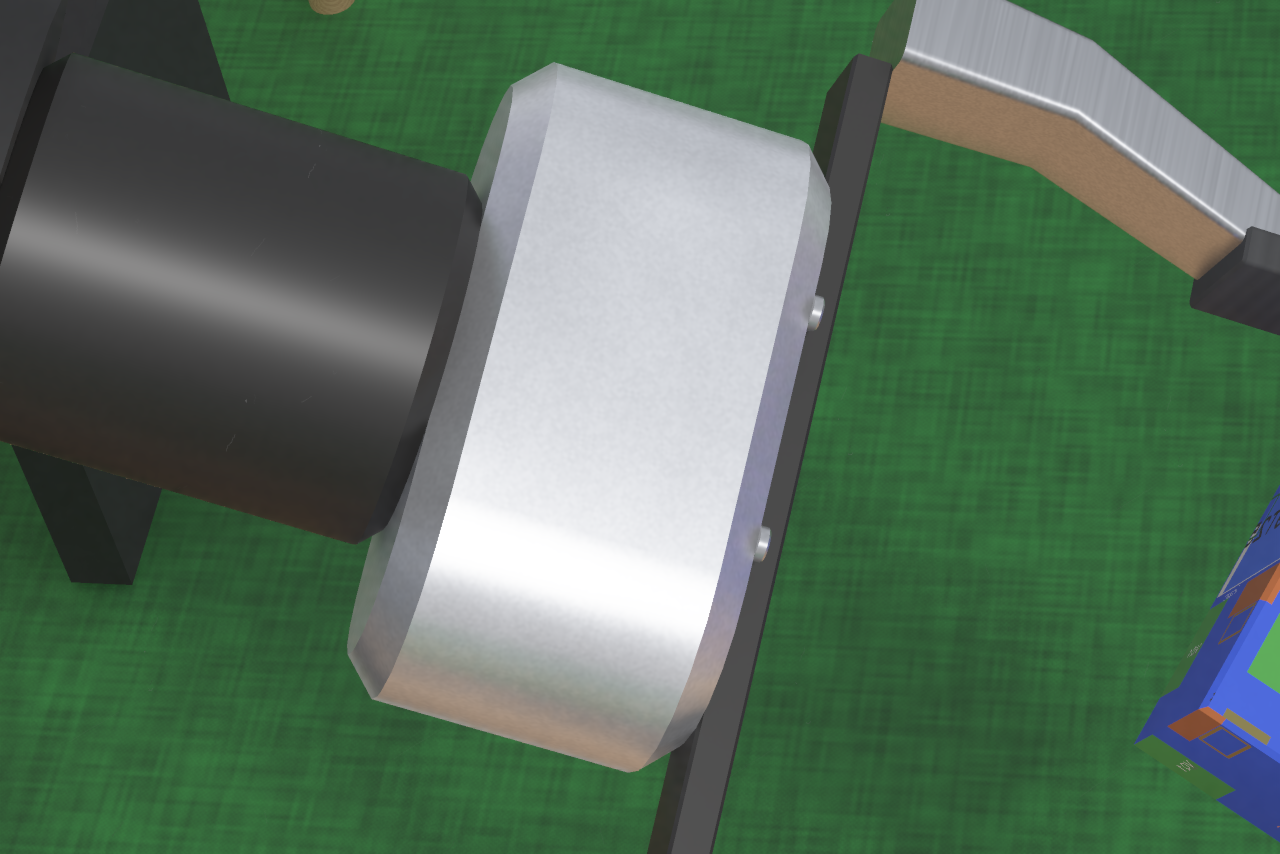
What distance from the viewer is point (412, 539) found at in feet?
1.504

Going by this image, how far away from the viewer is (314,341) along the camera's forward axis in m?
0.458

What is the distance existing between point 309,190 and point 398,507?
1.72 inches

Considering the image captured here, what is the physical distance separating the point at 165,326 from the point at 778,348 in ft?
0.269

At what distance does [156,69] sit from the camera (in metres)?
1.808

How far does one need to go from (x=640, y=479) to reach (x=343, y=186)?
2.17 inches

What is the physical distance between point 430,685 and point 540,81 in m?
0.085

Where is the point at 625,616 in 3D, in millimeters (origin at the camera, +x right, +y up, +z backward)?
(-2, -25, -460)

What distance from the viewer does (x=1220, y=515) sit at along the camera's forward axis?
1.733 metres

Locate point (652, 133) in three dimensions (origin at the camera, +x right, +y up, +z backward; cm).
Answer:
(0.2, 4.0, -48.1)

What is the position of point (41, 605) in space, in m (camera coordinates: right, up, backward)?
(-0.305, -0.091, -1.803)

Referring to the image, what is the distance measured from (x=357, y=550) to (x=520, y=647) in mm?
1343

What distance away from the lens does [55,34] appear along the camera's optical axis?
47.9 cm

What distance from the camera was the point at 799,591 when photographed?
1740mm

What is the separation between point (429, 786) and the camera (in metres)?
1.696

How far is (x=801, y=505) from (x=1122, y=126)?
126.8 centimetres

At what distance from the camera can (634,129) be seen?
0.480 m

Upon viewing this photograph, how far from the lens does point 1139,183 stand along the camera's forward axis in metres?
0.513
